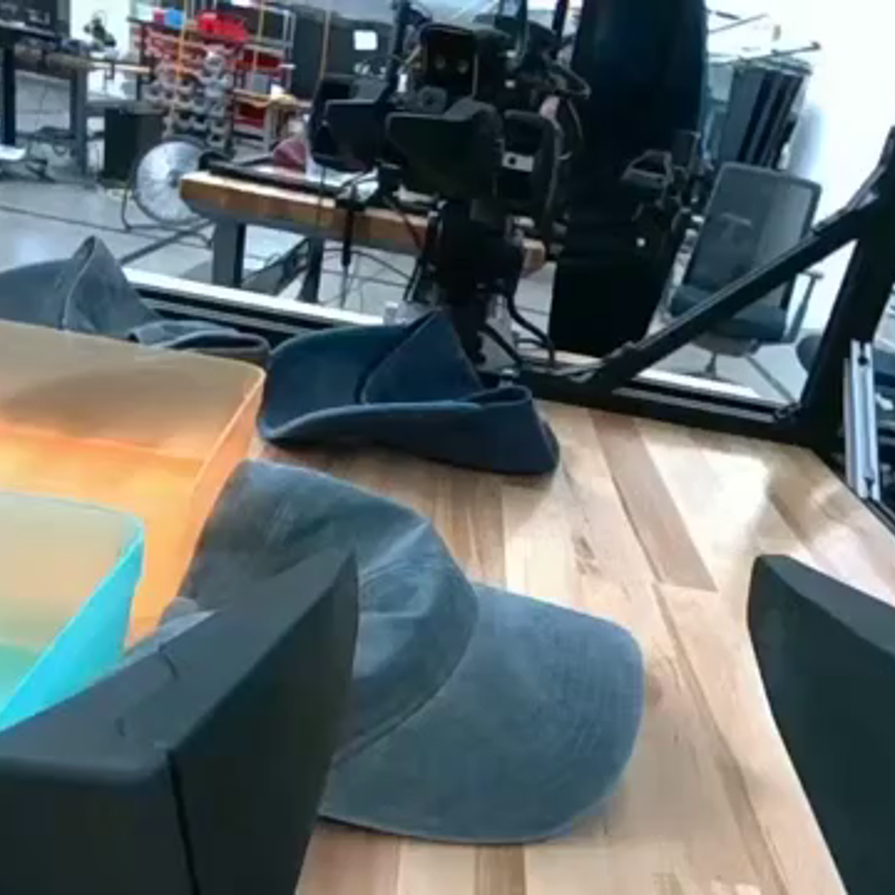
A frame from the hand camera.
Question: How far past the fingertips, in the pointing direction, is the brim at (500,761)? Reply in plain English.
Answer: About 14.6 cm along the axis.

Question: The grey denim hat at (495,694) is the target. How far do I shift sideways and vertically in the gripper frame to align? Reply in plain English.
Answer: Aligning the claw with the grey denim hat at (495,694) in the gripper's own frame takes 1.2 cm to the left and 13.7 cm down.

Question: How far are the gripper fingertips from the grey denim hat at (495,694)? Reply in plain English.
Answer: About 21.4 cm.

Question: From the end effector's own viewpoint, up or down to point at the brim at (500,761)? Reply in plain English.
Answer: Shift down, then it points at the brim at (500,761).

